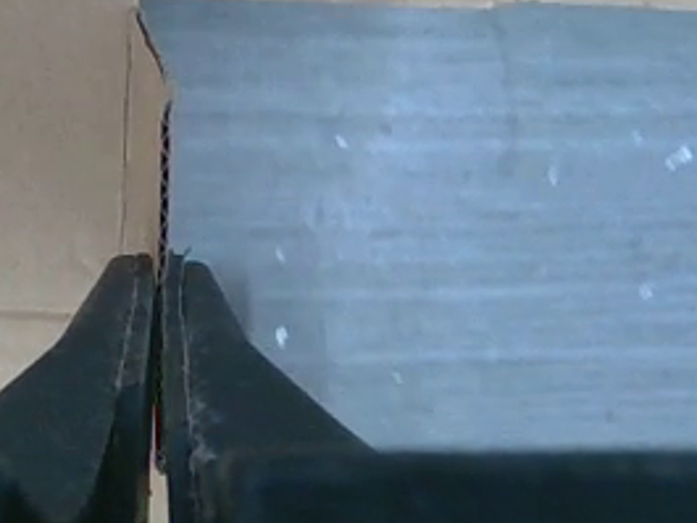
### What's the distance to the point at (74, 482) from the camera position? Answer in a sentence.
That's 0.072 m.

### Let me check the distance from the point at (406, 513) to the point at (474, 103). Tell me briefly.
Just about 0.174 m.

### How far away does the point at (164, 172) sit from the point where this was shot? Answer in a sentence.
It's about 0.192 m away.

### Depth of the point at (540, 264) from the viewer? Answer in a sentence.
The point at (540, 264) sits about 0.220 m away.

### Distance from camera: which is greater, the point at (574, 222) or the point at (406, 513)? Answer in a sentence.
My answer is the point at (574, 222).

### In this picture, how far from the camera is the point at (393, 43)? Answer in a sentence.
It's roughly 0.195 m from the lens.

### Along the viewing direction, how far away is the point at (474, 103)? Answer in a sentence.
That's 0.204 m.

